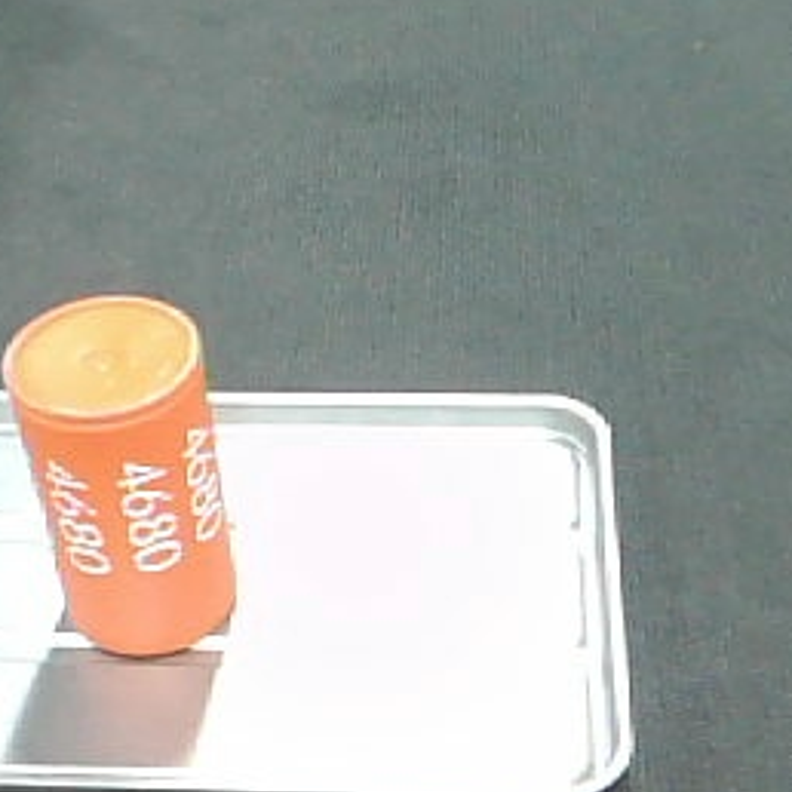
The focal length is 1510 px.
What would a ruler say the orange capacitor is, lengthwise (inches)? Approximately 3.5 inches.
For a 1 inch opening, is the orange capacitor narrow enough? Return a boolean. False
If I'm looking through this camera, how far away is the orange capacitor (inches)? Approximately 13.6 inches.
